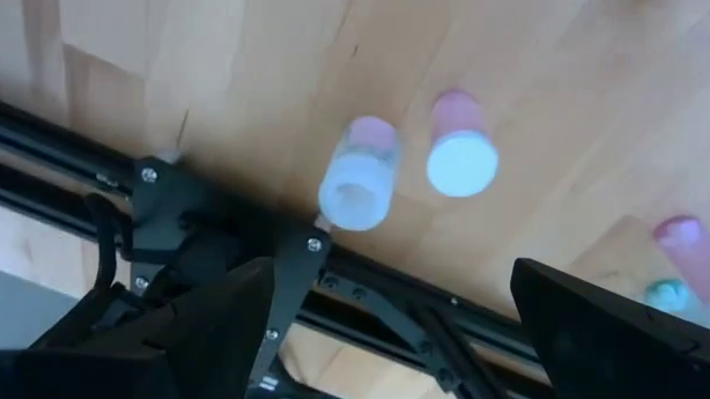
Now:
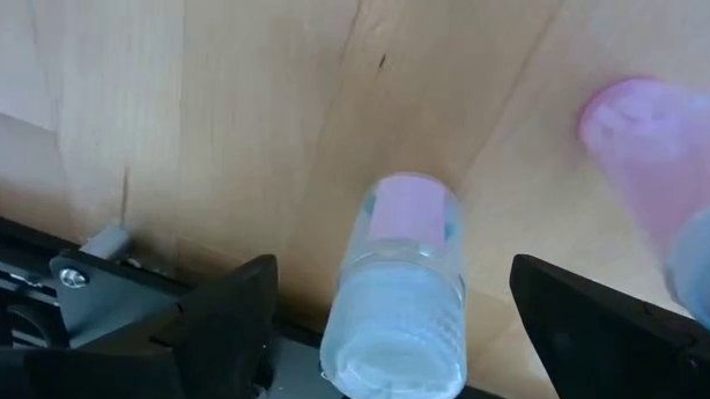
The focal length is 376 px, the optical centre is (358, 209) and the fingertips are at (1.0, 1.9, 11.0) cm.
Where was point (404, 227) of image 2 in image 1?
[368, 139]
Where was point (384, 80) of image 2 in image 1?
[356, 60]
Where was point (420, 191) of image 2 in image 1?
[378, 125]
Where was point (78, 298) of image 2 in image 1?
[147, 193]
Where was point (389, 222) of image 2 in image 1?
[360, 137]
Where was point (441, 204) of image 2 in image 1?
[385, 133]
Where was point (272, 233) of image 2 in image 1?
[281, 155]
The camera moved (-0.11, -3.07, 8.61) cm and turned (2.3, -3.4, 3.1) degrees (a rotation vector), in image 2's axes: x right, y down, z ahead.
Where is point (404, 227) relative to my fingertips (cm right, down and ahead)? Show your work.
In image 1: (368, 139)
Lens distortion: small
Corrected for the turn = (368, 139) rotated by (-2.3, 3.4, -3.1) degrees = (387, 153)
Shift in y = 153 − 227 = -74 px
Pixels from centre = 153 − 209 = -56 px
Depth = (focal length × move down − pixels from centre × move ahead) / shift = (376 × (-3.07) − (-56) × 8.61) / (-74) = (-1154.32 − (-482.16)) / (-74) = -672.16 / (-74) = 9.1 cm
Right of the camera = (x − centre x) × depth / focal length = (404 − 358) × 9.1 / 376 = 1.1 cm
Down from the camera = (y − centre y) × depth / focal length = (227 − 209) × 9.1 / 376 = 0.4 cm
From the fingertips = (right, down, depth) − fingertips = (1.1, 0.4, 9.1) − (1.0, 1.9, 11.0) = (0.1, -1.5, -1.9) cm
Would the fingertips close on that exact spot? no
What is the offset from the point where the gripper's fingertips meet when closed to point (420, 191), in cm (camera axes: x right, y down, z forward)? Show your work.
In image 1: (378, 125)
Lens distortion: small
Corrected for the turn = (378, 125) rotated by (-2.3, 3.4, -3.1) degrees = (396, 139)
Shift in y = 139 − 191 = -52 px
Pixels from centre = 139 − 209 = -70 px
Depth = (focal length × move down − pixels from centre × move ahead) / shift = (376 × (-3.07) − (-70) × 8.61) / (-52) = (-1154.32 − (-602.7)) / (-52) = -551.62 / (-52) = 10.6 cm
Right of the camera = (x − centre x) × depth / focal length = (420 − 358) × 10.6 / 376 = 1.7 cm
Down from the camera = (y − centre y) × depth / focal length = (191 − 209) × 10.6 / 376 = -0.5 cm
From the fingertips = (right, down, depth) − fingertips = (1.7, -0.5, 10.6) − (1.0, 1.9, 11.0) = (0.7, -2.4, -0.4) cm
Would the fingertips close on that exact spot? no
